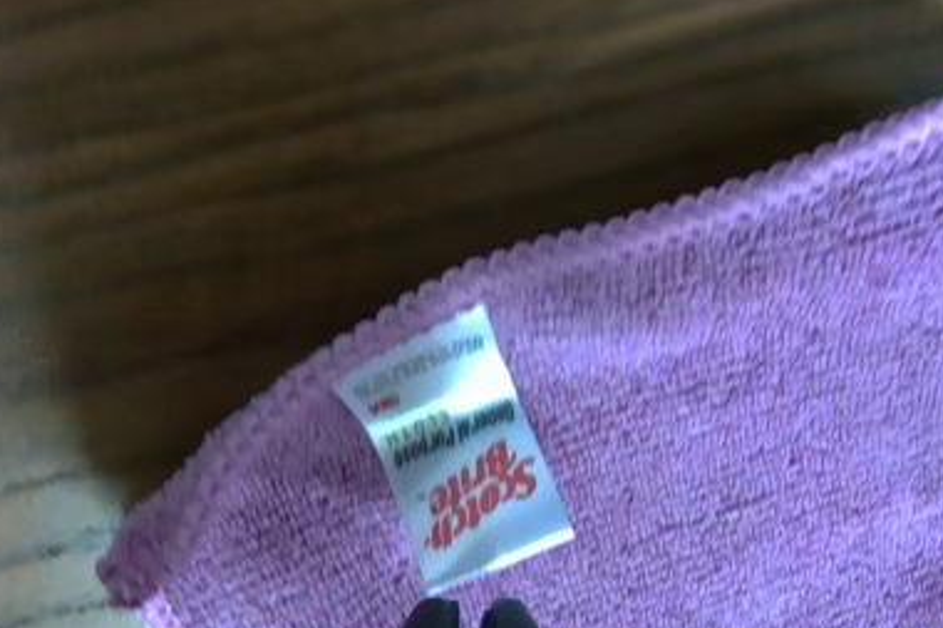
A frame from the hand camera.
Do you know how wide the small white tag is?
1.9 cm
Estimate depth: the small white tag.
10.4 cm
